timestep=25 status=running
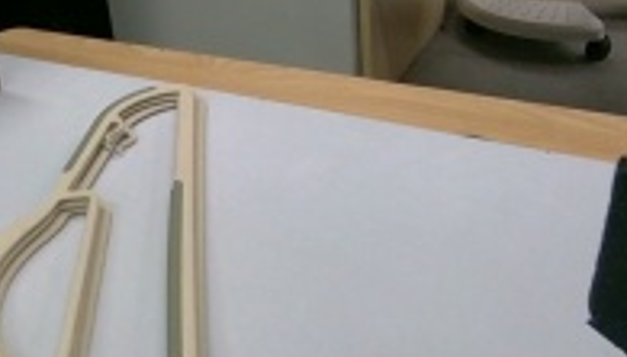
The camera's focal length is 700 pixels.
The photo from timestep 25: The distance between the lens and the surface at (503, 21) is 190.6 cm.
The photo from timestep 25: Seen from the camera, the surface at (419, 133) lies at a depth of 47.3 cm.
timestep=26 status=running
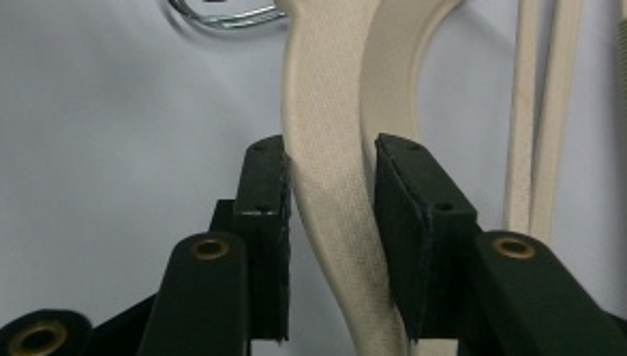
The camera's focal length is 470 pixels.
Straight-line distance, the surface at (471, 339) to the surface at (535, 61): 13.4 cm.
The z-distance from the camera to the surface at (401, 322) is 8.8 cm.
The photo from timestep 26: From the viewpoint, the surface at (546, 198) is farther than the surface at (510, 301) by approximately 9.0 cm.
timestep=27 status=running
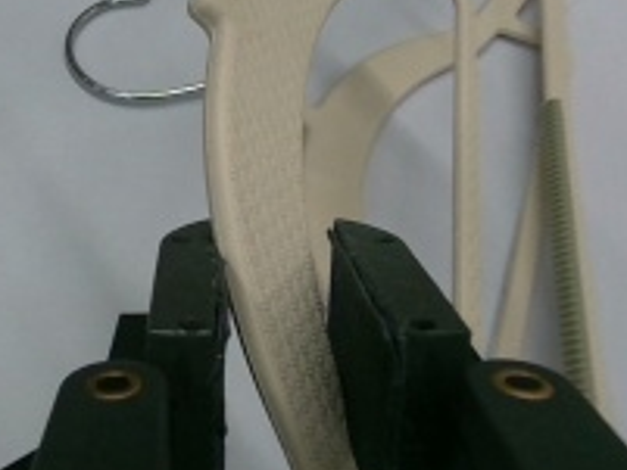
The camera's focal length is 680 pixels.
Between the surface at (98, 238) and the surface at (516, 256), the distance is 11.1 cm.
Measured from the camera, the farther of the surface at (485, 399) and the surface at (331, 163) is the surface at (331, 163).
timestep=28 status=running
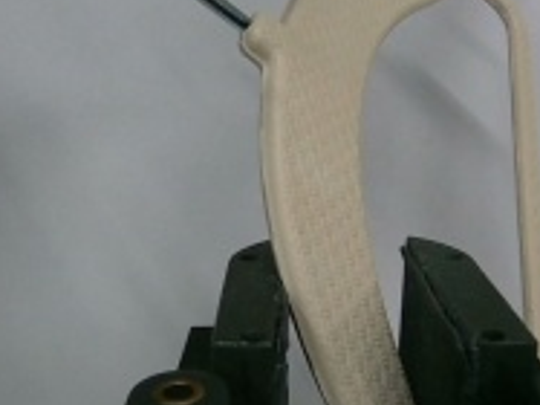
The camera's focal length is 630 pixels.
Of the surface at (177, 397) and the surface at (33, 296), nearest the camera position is the surface at (177, 397).
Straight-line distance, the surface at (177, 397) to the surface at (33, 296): 8.5 cm.
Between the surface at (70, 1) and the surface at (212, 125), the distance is 7.0 cm.
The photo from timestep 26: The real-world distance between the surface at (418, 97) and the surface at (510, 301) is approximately 11.4 cm.
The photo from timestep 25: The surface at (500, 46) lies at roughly 200.6 cm from the camera.
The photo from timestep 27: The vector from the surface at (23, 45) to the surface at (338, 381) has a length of 16.2 cm.
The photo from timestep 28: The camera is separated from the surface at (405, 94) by 19.3 cm.
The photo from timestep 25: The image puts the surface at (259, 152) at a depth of 46.4 cm.
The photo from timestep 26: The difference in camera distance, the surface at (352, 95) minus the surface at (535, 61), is -8.1 cm.
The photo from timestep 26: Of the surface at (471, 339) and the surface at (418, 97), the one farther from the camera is the surface at (418, 97).
